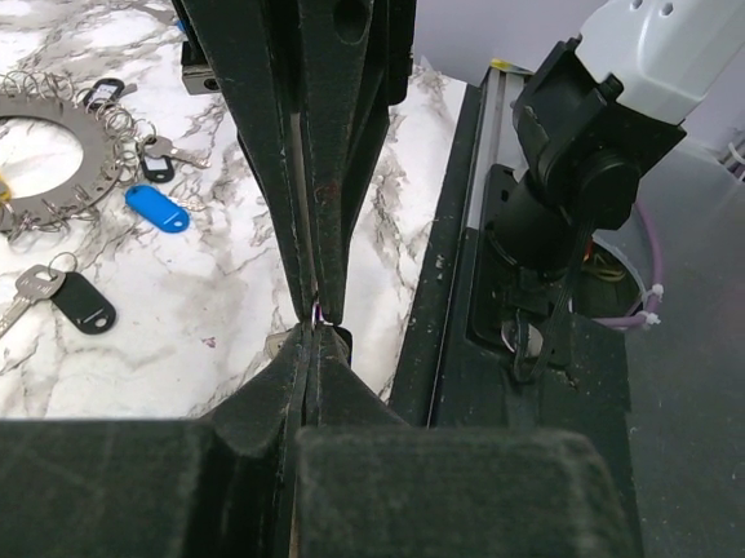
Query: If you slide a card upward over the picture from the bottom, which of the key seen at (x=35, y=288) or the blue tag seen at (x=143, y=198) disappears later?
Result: the blue tag
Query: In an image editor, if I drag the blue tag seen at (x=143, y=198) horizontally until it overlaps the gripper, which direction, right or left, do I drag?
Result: right
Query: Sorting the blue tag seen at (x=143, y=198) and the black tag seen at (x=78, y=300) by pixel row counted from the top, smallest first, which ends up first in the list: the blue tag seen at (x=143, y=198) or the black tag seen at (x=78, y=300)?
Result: the blue tag
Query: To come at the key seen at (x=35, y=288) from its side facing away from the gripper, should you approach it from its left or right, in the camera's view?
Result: left
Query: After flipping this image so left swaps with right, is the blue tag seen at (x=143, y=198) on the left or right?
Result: right
